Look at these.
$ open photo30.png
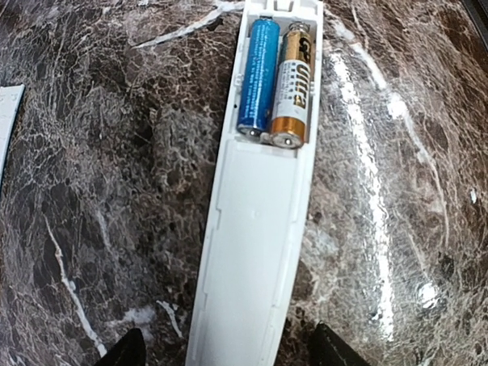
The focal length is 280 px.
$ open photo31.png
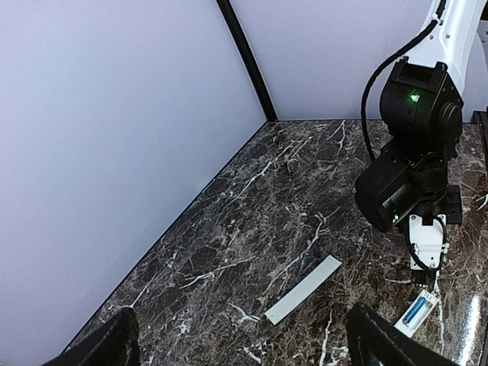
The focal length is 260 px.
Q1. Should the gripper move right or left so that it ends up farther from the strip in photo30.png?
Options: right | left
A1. right

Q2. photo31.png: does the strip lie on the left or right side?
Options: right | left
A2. right

